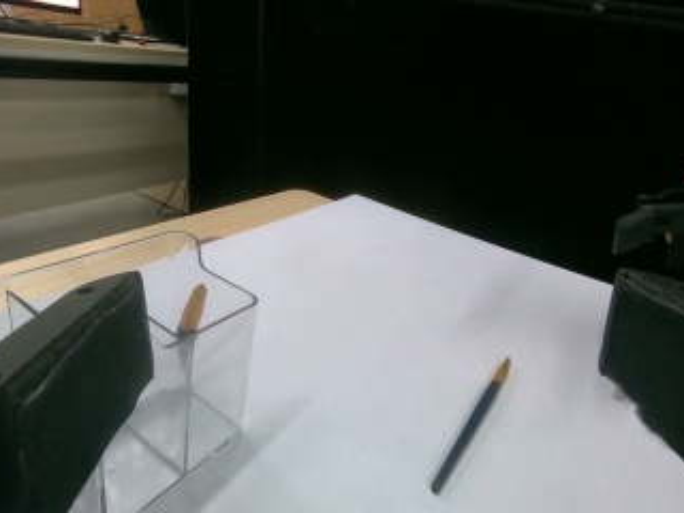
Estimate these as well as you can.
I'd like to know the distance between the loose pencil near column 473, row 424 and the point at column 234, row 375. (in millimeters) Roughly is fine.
approximately 156 mm
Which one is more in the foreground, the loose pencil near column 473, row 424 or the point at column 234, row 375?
the point at column 234, row 375
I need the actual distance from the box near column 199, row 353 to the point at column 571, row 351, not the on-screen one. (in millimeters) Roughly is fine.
approximately 324 mm
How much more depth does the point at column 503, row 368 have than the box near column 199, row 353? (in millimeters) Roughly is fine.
approximately 149 mm
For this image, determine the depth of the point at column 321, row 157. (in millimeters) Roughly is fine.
approximately 1454 mm
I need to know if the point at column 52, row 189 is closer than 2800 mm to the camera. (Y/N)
Y
